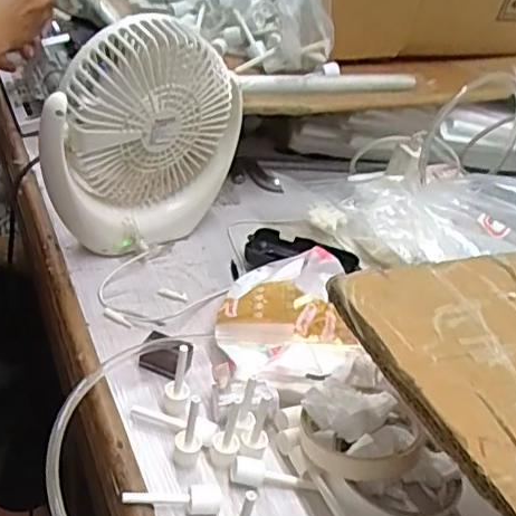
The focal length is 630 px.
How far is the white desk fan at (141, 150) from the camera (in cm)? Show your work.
Edges: (136, 13), (136, 249)
Actual size ≈ 22.5 cm
Size in pixels = 249 - 13 = 236 px
Depth = focal length × actual size / size in pixels = 630 × 22.5 / 236 = 60.1 cm
